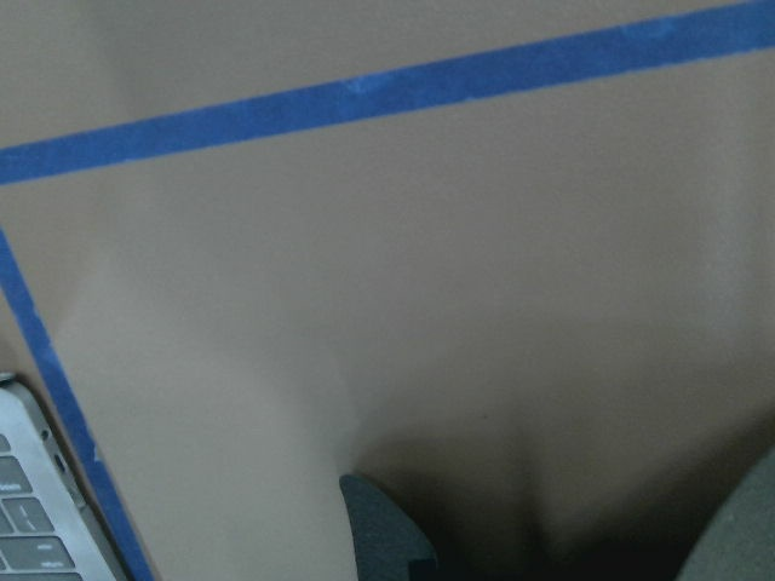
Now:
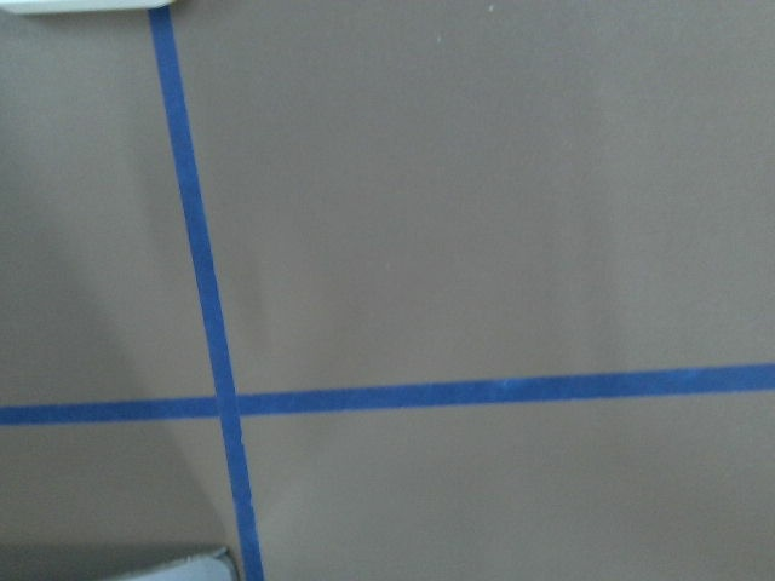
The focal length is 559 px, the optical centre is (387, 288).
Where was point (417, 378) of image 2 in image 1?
[221, 92]
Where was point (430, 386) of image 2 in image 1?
[244, 104]
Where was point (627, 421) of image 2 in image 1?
[557, 130]
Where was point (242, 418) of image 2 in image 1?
out of view
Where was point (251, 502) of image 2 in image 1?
[36, 314]
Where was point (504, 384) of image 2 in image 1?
[357, 85]
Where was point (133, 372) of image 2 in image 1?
out of view
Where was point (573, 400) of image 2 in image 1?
[469, 101]
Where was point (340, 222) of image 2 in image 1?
out of view
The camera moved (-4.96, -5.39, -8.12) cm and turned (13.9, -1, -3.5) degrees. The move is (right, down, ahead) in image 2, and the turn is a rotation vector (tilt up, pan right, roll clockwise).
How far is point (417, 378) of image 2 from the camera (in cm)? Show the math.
In image 1: (221, 92)
Lens distortion: small
Corrected for the turn = (221, 92) rotated by (-13.9, 1, 3.5) degrees = (248, 227)
Parallax in x = 248 - 417 = -169 px
Pixels from centre = 248 - 387 = -139 px
Depth = (focal length * move right - pixels from centre * move ahead) / parallax = (559 * (-4.96) - (-139) * (-8.12)) / (-169) = (-2772.64 - 1128.68) / (-169) = -3901.32 / (-169) = 23.1 cm
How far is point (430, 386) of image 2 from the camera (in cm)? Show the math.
In image 1: (244, 104)
Lens distortion: small
Corrected for the turn = (244, 104) rotated by (-13.9, 1, 3.5) degrees = (268, 239)
Parallax in x = 268 - 430 = -162 px
Pixels from centre = 268 - 387 = -119 px
Depth = (focal length * move right - pixels from centre * move ahead) / parallax = (559 * (-4.96) - (-119) * (-8.12)) / (-162) = (-2772.64 - 966.28) / (-162) = -3738.92 / (-162) = 23.1 cm
